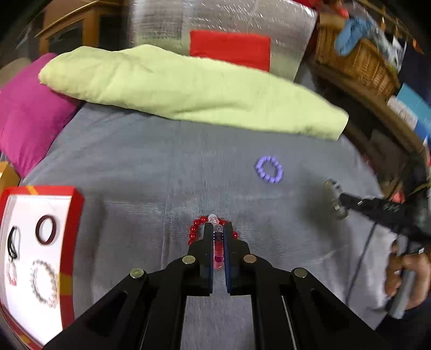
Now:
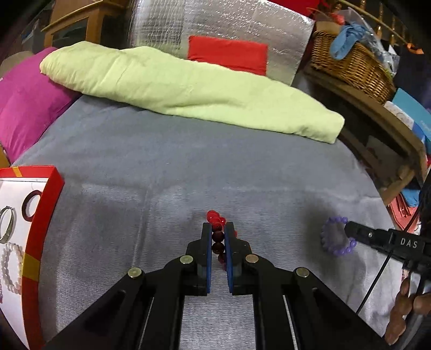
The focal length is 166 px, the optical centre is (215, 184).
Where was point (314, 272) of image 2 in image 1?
[313, 272]
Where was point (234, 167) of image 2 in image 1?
[243, 174]
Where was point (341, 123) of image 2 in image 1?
[345, 121]
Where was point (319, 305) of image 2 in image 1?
on the gripper
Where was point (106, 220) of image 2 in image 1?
[131, 233]
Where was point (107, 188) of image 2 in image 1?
[127, 203]
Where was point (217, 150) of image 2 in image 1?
[227, 157]
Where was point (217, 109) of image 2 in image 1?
[224, 112]
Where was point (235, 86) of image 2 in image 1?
[241, 88]
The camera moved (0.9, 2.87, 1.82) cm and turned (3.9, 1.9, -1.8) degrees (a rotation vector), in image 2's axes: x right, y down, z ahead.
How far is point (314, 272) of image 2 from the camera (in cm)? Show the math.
Match in image 1: (313, 272)
Lens distortion: too large to triangulate
Depth by eye ~ 15.0 cm
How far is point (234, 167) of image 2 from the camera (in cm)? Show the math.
Match in image 1: (243, 174)
Lens distortion: small
Corrected for the turn = (243, 174) rotated by (-3.9, -1.9, 1.8) degrees = (237, 186)
Shift in y = 186 - 167 = 19 px
Pixels from centre = 186 - 184 = 2 px
Depth = (focal length * move down - pixels from centre * move ahead) / shift = (166 * 2.87 - 2 * 1.82) / 19 = (476.42 - 3.64) / 19 = 472.78 / 19 = 24.9 cm
